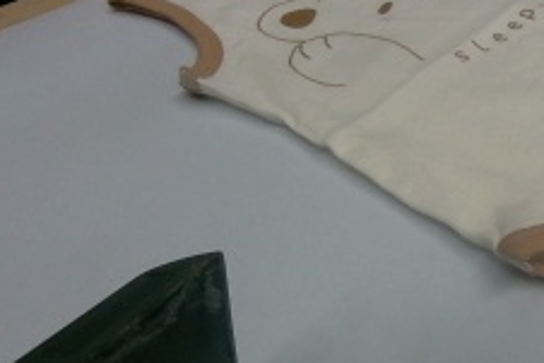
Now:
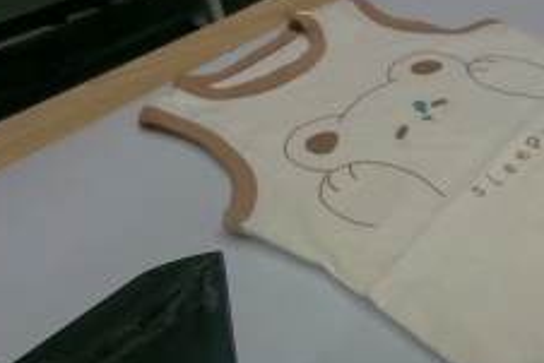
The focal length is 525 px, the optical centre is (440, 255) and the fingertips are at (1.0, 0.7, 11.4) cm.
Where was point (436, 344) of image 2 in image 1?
[396, 188]
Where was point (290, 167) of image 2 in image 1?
[261, 38]
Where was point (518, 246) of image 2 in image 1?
[501, 103]
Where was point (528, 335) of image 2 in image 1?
[502, 180]
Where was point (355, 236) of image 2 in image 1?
[320, 95]
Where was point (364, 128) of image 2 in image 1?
[345, 5]
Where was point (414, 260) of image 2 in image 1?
[382, 115]
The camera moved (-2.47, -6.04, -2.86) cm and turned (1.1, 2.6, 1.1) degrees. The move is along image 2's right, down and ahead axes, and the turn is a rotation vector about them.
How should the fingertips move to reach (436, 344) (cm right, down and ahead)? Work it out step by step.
Same point in image 1: (396, 188)
Lens distortion: small
Without the rotation = (396, 188) rotated by (-1.1, -2.6, -1.1) degrees = (371, 199)
Parallax in y = 199 − 344 = -145 px
Pixels from centre = 199 − 255 = -56 px
Depth = (focal length × move down − pixels from centre × move ahead) ÷ parallax = (525 × (-6.04) − (-56) × (-2.86)) ÷ (-145) = (-3171 − 160.16) ÷ (-145) = -3331.16 ÷ (-145) = 23.0 cm
Right of the camera = (x − centre x) × depth ÷ focal length = (436 − 440) × 23.0 ÷ 525 = -0.2 cm
Down from the camera = (y − centre y) × depth ÷ focal length = (344 − 255) × 23.0 ÷ 525 = 3.9 cm
Offset = (right, down, depth) − fingertips = (-0.2, 3.9, 23.0) − (1.0, 0.7, 11.4) = (-1.2, 3.2, 11.6) cm
Is that point where the fingertips would close? no
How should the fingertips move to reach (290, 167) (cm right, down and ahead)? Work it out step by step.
Same point in image 1: (261, 38)
Lens distortion: small
Without the rotation = (261, 38) rotated by (-1.1, -2.6, -1.1) degrees = (231, 50)
Parallax in y = 50 − 167 = -117 px
Pixels from centre = 50 − 255 = -205 px
Depth = (focal length × move down − pixels from centre × move ahead) ÷ parallax = (525 × (-6.04) − (-205) × (-2.86)) ÷ (-117) = (-3171 − 586.3) ÷ (-117) = -3757.3 ÷ (-117) = 32.1 cm
Right of the camera = (x − centre x) × depth ÷ focal length = (290 − 440) × 32.1 ÷ 525 = -9.2 cm
Down from the camera = (y − centre y) × depth ÷ focal length = (167 − 255) × 32.1 ÷ 525 = -5.4 cm
Offset = (right, down, depth) − fingertips = (-9.2, -5.4, 32.1) − (1.0, 0.7, 11.4) = (-10.2, -6.1, 20.7) cm
Is that point where the fingertips would close? no
